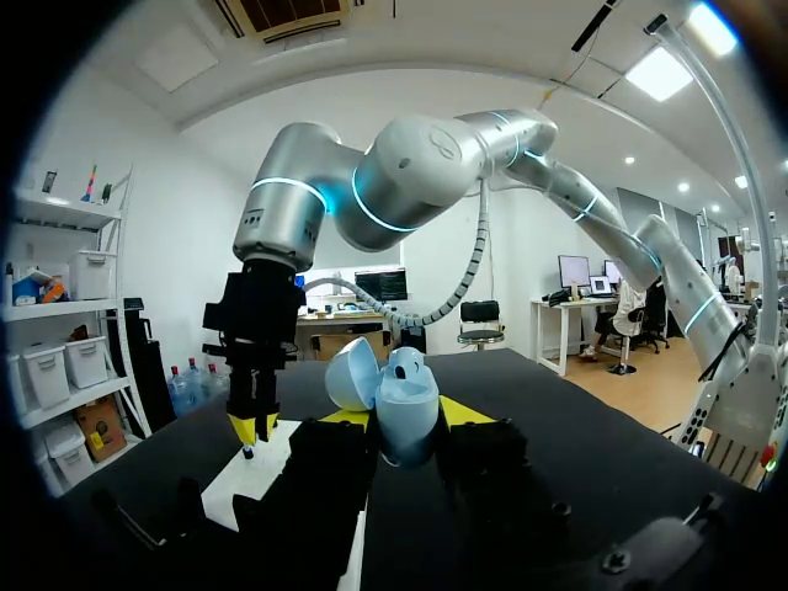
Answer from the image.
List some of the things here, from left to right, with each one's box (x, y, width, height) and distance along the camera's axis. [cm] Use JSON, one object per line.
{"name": "cardboard box", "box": [312, 331, 80, 30], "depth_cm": 146.6}
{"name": "computer monitor", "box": [355, 268, 53, 34], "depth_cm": 270.8}
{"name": "black office chair", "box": [457, 300, 48, 51], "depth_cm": 202.0}
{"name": "white desk", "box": [532, 298, 86, 79], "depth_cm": 247.7}
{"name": "computer monitor", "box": [558, 255, 32, 33], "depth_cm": 229.4}
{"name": "laptop", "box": [590, 276, 26, 23], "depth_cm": 219.3}
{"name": "computer monitor", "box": [603, 260, 19, 24], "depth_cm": 245.6}

